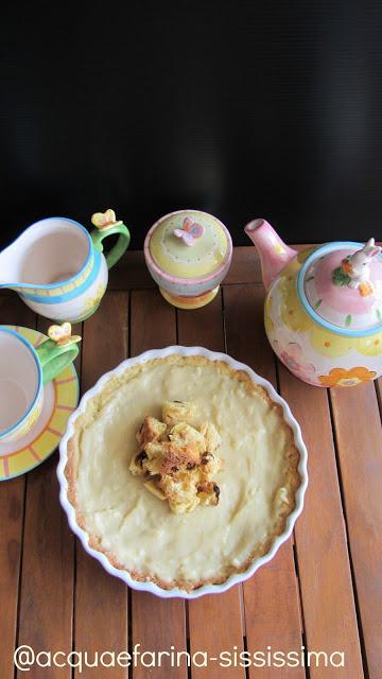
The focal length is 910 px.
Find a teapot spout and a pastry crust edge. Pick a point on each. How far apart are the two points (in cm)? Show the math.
Teapot spout: pixel (268, 249), depth ≈ 99.7 cm
Pastry crust edge: pixel (100, 404), depth ≈ 100.4 cm
Gap across the image ≈ 25.2 cm
Depth gap = 100.4 − 99.7 = 0.7 cm
Distance = √(gap across the image² + depth gap²) = √(25.2² + 0.7²) = 25.2 cm
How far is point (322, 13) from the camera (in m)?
0.887
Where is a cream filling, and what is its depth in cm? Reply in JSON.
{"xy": [151, 516], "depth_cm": 96.8}
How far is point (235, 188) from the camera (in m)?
1.091
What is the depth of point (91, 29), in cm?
88.6
